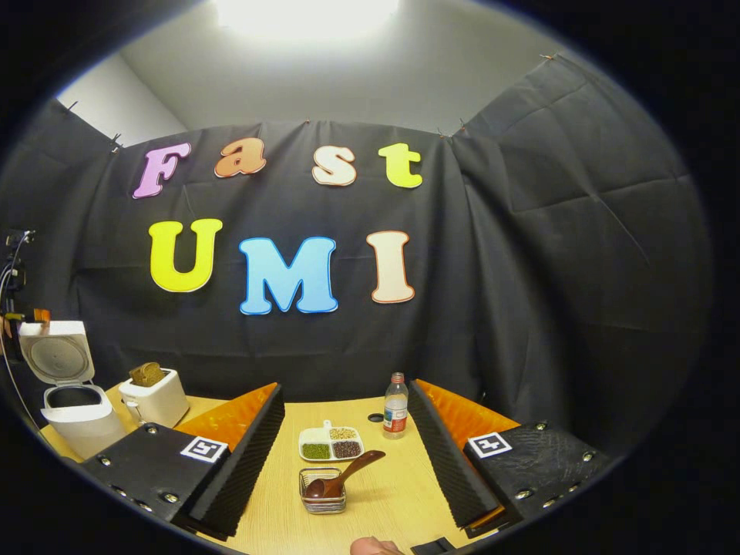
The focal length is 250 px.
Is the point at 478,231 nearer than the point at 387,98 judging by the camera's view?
Yes

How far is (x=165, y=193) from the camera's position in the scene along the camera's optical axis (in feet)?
2.327

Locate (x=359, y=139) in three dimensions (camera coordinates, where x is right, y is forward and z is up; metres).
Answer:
(-0.030, 0.989, 0.727)

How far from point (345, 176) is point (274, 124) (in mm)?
489

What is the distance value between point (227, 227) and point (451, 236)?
86.9cm

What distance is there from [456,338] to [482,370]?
0.568ft

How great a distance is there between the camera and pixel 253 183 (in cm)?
83.3

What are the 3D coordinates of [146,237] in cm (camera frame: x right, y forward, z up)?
(-87.7, 67.0, 19.2)

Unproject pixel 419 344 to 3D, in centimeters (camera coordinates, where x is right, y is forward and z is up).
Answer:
(19.7, 91.7, -29.1)

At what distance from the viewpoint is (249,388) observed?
74.0 cm

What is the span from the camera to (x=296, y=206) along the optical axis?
867mm

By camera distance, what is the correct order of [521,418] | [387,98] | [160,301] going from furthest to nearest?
1. [387,98]
2. [160,301]
3. [521,418]

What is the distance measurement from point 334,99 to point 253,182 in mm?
1772

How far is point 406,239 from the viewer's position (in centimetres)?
96.0

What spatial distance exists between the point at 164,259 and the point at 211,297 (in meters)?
0.271

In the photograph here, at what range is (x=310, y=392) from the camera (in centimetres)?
79.5

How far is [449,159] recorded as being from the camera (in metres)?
1.062

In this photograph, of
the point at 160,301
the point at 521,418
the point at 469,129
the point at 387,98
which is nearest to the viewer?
the point at 521,418

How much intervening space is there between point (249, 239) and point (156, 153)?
78.5 cm

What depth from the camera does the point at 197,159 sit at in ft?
2.527

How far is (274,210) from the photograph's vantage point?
843 mm
